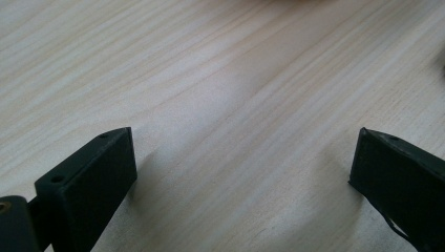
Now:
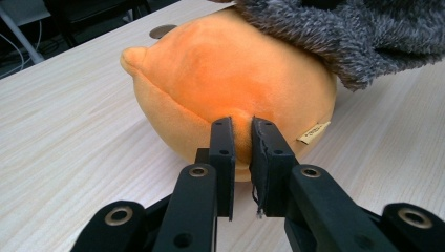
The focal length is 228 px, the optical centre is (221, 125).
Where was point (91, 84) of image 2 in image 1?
out of view
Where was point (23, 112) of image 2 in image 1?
out of view
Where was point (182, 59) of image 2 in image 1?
out of view
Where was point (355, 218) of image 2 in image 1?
on the gripper
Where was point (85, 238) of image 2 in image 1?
on the gripper
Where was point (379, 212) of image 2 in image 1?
out of view
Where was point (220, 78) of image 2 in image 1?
out of view
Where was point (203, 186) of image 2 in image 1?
on the gripper
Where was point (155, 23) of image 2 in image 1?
out of view
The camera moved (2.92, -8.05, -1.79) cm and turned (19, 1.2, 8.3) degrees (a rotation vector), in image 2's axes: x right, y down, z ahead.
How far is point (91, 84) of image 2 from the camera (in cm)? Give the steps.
In image 1: out of view, so can't triangulate
Depth ≈ 28.1 cm
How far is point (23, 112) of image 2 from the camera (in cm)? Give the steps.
In image 1: out of view, so can't triangulate
Depth ≈ 25.4 cm
